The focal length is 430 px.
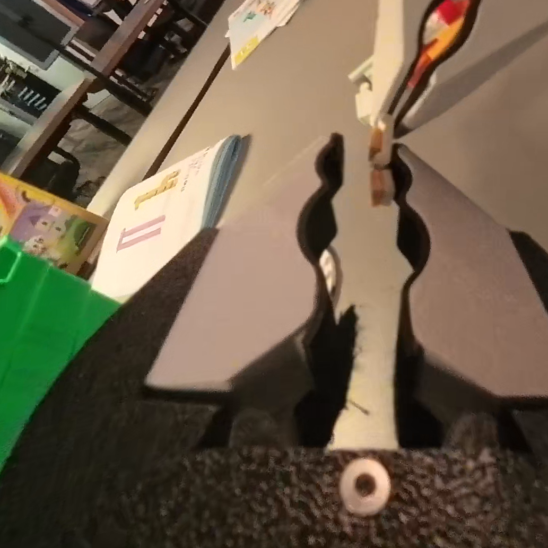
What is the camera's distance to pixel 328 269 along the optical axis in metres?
0.210

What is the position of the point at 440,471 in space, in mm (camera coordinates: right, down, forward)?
(20, 23, 54)

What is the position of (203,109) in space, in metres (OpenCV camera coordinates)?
(-0.074, -0.184, 0.467)

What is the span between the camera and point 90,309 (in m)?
0.283

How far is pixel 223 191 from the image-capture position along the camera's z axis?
337 millimetres

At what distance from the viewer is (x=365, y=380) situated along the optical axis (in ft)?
0.566

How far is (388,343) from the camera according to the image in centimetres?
17.0

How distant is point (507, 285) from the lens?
2.99 inches

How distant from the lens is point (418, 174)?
4.17 inches

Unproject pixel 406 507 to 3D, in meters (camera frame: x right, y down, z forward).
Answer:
(0.016, 0.025, 0.052)

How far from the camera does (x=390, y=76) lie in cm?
11.9

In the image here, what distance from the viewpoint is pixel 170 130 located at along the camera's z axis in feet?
1.704
